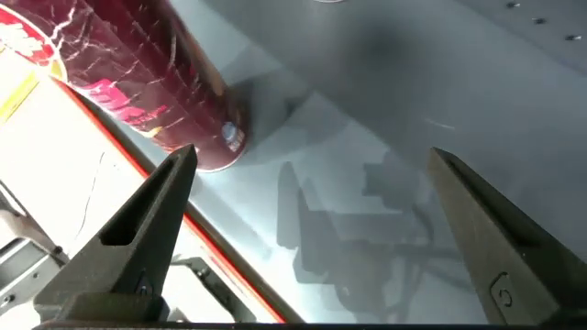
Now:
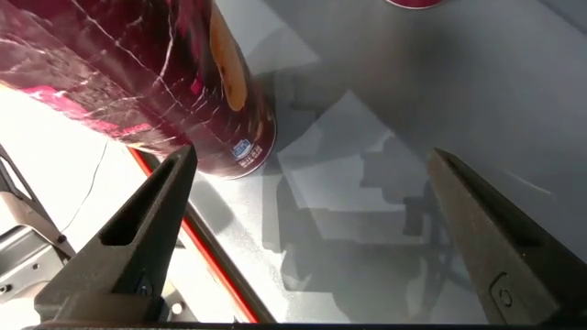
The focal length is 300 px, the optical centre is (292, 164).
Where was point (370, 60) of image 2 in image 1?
[325, 62]
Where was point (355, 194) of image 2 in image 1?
[326, 172]
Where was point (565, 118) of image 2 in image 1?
[488, 88]
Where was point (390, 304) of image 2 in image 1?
[366, 258]
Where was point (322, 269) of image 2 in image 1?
[305, 237]
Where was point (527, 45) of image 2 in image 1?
[450, 35]
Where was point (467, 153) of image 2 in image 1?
[414, 126]
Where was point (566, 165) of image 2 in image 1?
[494, 125]
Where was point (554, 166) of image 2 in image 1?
[485, 127]
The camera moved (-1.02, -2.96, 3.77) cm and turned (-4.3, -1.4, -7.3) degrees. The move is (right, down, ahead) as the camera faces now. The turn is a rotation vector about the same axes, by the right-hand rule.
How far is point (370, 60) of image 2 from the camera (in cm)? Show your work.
Match in image 1: (325, 62)
Lens distortion: small
With the camera's turn undone = (325, 62) rotated by (4.3, 1.4, 7.3) degrees = (348, 42)
Parallax in x = 348 - 370 = -22 px
Pixels from centre = 348 - 292 = 56 px
Depth = (focal length × move right - pixels from centre × move ahead) / parallax = (300 × (-1.02) - 56 × 3.77) / (-22) = (-306 - 211.12) / (-22) = -517.12 / (-22) = 23.5 cm
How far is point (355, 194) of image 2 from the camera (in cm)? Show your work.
Match in image 1: (326, 172)
Lens distortion: small
With the camera's turn undone = (326, 172) rotated by (4.3, 1.4, 7.3) degrees = (334, 154)
Parallax in y = 154 - 194 = -40 px
Pixels from centre = 154 - 164 = -10 px
Depth = (focal length × move down - pixels from centre × move ahead) / parallax = (300 × (-2.96) - (-10) × 3.77) / (-40) = (-888 - (-37.7)) / (-40) = -850.3 / (-40) = 21.3 cm
